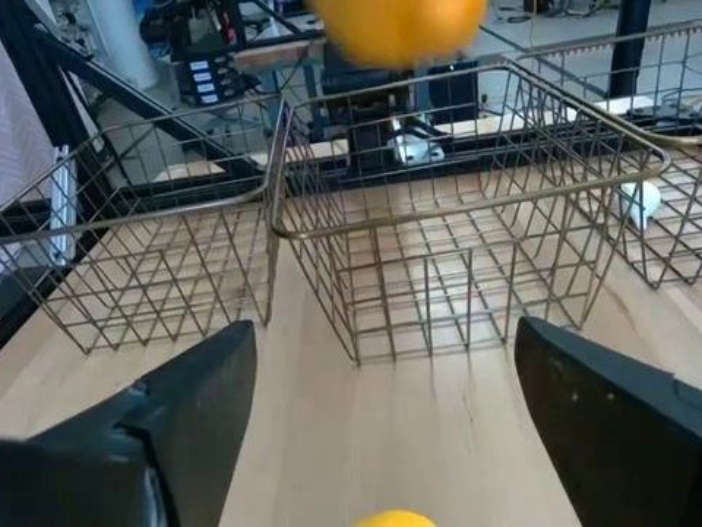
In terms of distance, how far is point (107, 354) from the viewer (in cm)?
38.5

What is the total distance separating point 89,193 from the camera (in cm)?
58.3

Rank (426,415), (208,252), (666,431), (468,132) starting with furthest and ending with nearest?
(468,132) → (208,252) → (426,415) → (666,431)

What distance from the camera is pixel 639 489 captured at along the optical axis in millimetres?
69

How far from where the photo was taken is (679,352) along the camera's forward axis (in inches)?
11.91

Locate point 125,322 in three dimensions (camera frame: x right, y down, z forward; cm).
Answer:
(-20.0, 5.2, 41.7)

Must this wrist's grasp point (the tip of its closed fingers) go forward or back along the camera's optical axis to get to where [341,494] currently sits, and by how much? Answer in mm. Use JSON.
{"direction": "forward", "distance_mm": 146}

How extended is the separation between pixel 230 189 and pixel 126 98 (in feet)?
0.50

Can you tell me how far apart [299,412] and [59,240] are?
1.313 ft

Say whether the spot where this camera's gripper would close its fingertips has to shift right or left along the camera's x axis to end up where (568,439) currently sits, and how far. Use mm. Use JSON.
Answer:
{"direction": "right", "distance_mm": 31}

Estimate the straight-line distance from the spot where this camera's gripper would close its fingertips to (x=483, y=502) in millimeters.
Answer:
176

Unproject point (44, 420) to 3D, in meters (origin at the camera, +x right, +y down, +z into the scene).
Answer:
(-0.219, 0.112, 0.333)

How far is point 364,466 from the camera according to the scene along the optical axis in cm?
26.8

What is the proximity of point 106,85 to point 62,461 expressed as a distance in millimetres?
575

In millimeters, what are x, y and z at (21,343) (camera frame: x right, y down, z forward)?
(-296, 71, 417)

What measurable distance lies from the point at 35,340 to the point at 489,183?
0.48m

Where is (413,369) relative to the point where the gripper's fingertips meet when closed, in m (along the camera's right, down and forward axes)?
(0.034, 0.053, 0.214)

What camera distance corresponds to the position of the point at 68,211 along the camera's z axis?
548 millimetres

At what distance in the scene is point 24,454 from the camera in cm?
4.1

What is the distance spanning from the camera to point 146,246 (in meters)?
0.54

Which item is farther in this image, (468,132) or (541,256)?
(468,132)

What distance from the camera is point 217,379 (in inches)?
3.20

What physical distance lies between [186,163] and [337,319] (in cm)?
41.0

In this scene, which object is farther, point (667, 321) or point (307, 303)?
point (307, 303)

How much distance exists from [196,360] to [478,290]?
0.33 m

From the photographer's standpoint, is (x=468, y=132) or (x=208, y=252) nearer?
(x=208, y=252)

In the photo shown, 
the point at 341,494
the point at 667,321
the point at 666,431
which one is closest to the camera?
the point at 666,431
